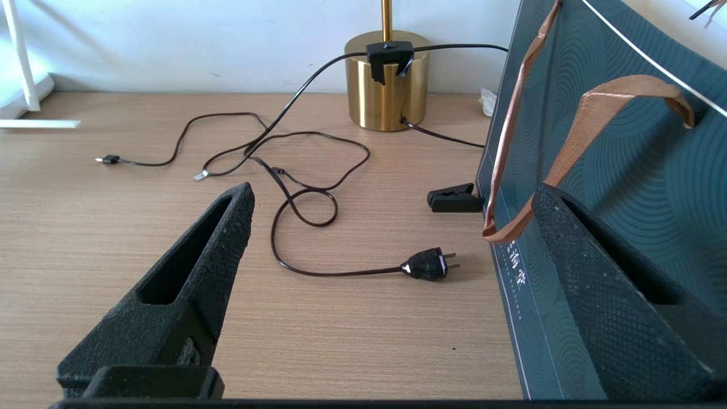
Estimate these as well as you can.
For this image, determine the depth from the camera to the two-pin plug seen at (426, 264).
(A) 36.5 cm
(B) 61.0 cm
A

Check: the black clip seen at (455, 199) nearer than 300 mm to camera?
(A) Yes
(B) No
B

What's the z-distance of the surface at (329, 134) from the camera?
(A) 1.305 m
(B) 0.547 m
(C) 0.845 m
B

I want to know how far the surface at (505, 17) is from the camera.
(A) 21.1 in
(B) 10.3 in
A

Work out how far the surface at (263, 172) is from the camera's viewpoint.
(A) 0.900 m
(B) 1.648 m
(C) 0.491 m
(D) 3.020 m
C

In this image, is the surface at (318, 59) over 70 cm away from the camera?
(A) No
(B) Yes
A

